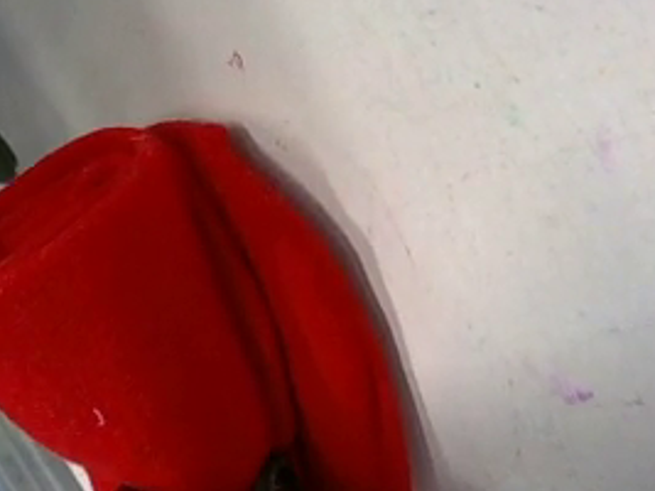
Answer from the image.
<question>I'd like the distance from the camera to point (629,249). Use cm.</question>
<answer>10 cm</answer>
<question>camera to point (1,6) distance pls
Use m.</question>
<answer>0.16 m</answer>
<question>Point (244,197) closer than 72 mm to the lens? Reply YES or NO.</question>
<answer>NO</answer>
